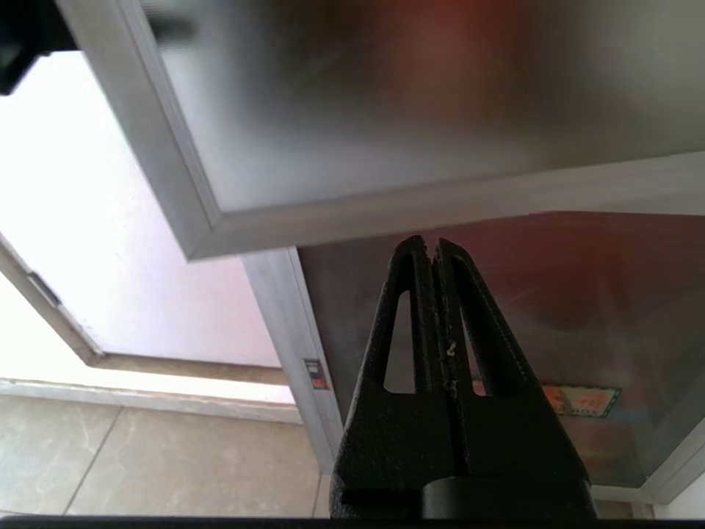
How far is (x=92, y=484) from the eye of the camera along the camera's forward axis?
1.243 metres

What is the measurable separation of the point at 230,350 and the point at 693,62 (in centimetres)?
104.1

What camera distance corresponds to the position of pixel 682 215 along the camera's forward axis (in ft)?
1.333

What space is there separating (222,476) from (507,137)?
44.60 inches

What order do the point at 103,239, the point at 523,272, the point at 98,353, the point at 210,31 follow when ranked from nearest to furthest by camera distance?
the point at 210,31 → the point at 523,272 → the point at 103,239 → the point at 98,353

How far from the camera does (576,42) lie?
335mm

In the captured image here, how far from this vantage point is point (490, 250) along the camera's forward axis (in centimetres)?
48.5

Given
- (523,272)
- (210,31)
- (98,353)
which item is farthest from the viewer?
(98,353)

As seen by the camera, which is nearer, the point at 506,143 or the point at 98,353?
the point at 506,143

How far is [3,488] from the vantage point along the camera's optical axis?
1266 millimetres

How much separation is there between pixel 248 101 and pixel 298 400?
1.742 ft

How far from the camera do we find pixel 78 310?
1.149 m

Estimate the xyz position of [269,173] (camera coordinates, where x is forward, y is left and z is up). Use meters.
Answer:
(0.467, 0.078, 0.086)

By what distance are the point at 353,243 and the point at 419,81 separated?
19.6 centimetres

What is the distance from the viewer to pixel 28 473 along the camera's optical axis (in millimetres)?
1285

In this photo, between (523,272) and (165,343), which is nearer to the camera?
(523,272)

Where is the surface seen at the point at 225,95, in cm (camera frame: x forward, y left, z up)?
(41.3, 10.4, 14.1)

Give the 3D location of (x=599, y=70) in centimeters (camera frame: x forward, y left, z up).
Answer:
(34.3, -18.4, 14.4)

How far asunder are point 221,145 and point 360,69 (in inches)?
5.95

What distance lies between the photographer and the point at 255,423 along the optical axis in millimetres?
1301

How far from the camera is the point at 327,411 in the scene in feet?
2.679

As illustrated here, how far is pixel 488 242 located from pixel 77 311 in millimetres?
1030

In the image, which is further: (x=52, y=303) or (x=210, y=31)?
(x=52, y=303)
